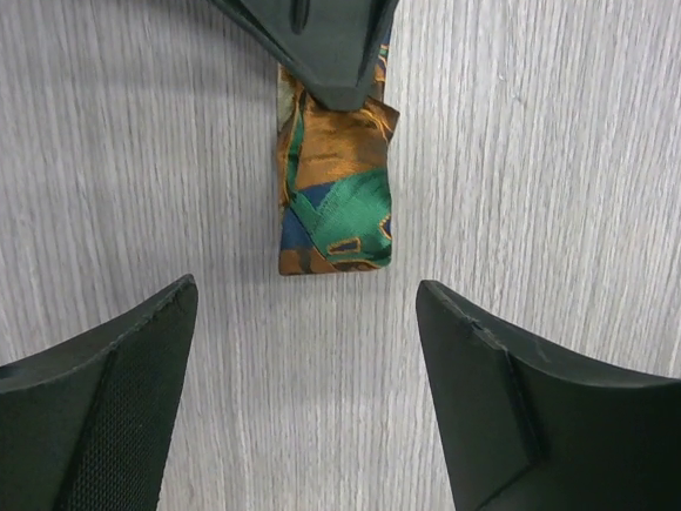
how much to nudge the hand left or right for the necktie @ (335, 193)
Answer in m. Use signs: + is left. -> -0.008
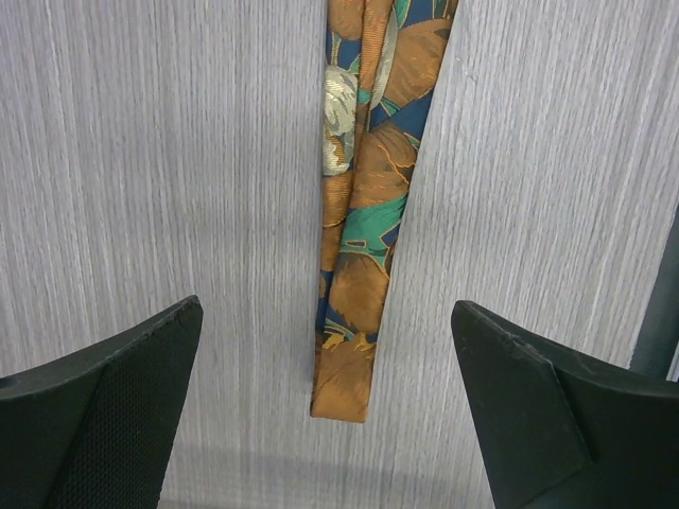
how much to nudge the hand left or right for the necktie
Answer in m. Count left as positive. -> -0.026
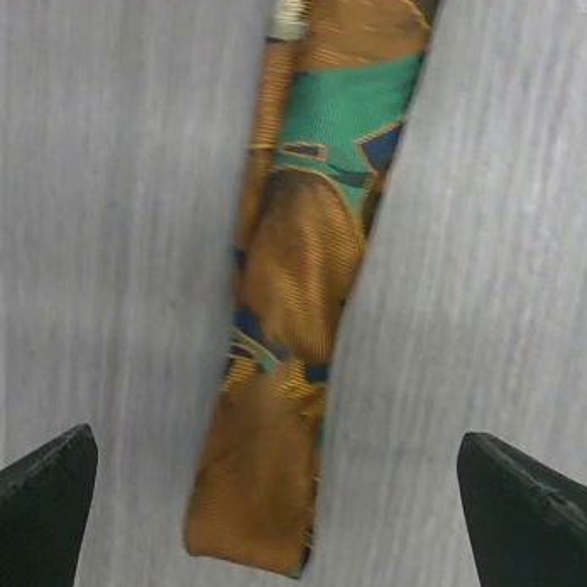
how much to nudge the hand left or right for the necktie
Answer in m. Count left as positive. -> -0.016
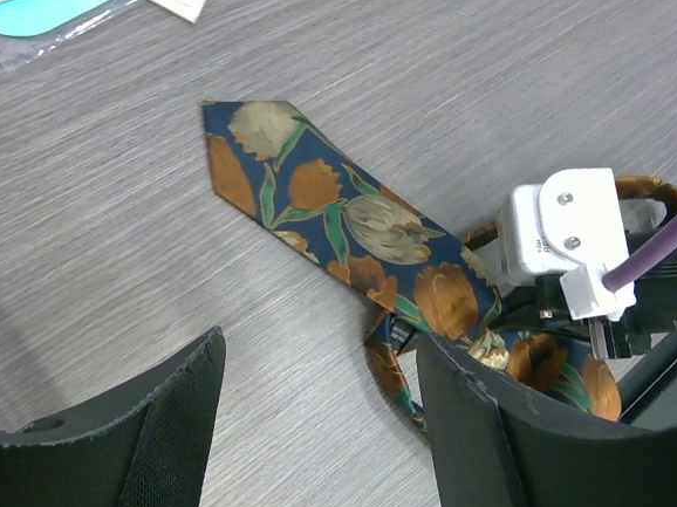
how much to nudge the hand left or right for the orange flower @ (444, 293)
Answer in m. Count left as positive. -> -0.077
